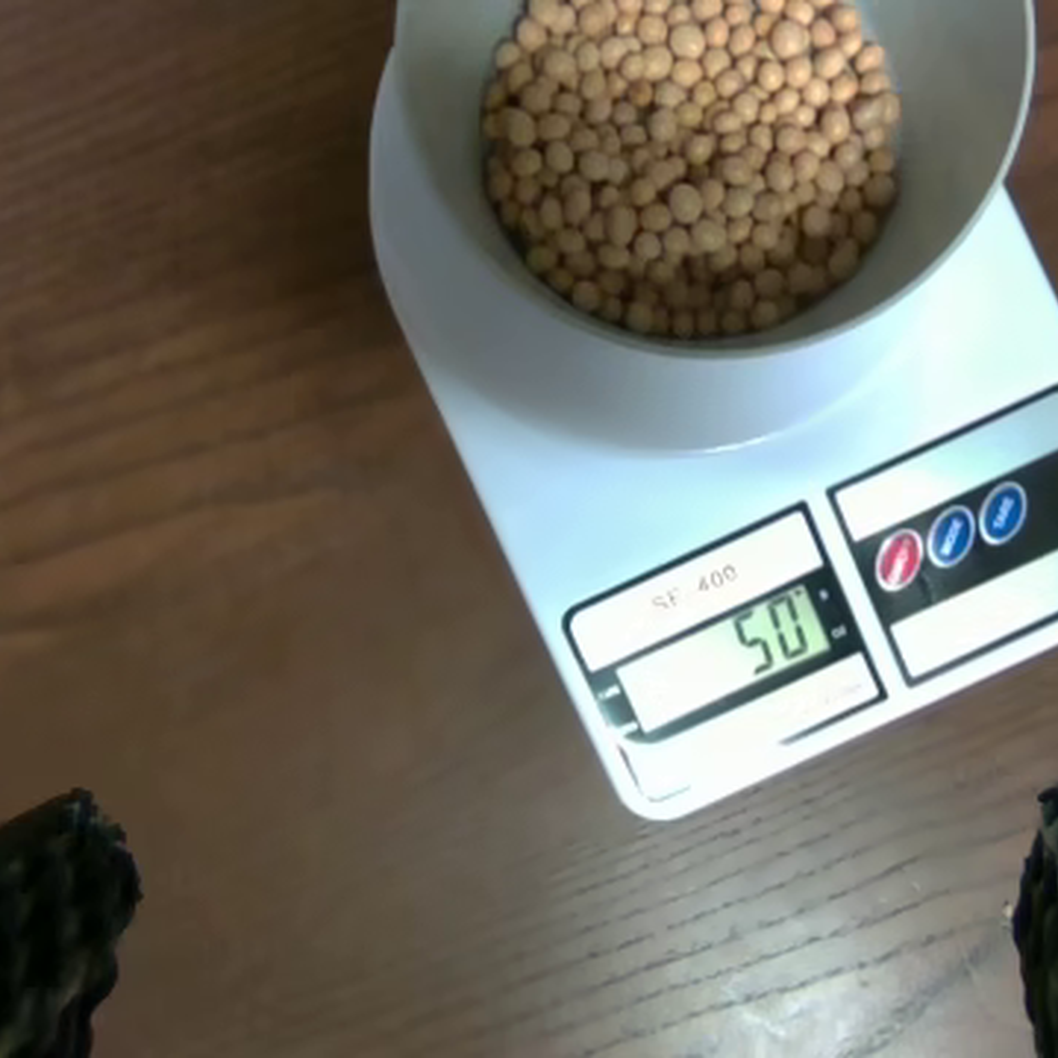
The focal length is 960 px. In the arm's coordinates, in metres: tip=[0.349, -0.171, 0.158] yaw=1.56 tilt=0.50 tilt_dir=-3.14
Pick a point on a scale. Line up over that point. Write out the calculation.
Scale: pixel (818, 530)
Going straight down, the gripper lands at: (581, 692)
Offset right in the picture: about 0.060 m
Offset up in the picture: about 0.041 m
Picture right, in the arm's axes = (cos(yaw), sin(yaw)) = (cos(1.56), sin(1.56)) = (0.011, 1.000)
Picture up, in the arm's axes = (-sin(yaw), cos(yaw)) = (-1.000, 0.011)
Move = offset right * picture right + offset up * picture up = 0.060 * (0.011, 1.000) + 0.041 * (-1.000, 0.011) = (-0.040, 0.060) m
Goal = tip + move = (0.349, -0.171) + (-0.040, 0.060) = (0.309, -0.111) m
Length of the move = sqrt((-0.040)^2 + 0.060^2) = 0.072 m
Lined up before the move (within 0.02 m)? 0.072 >= 0.02, so no
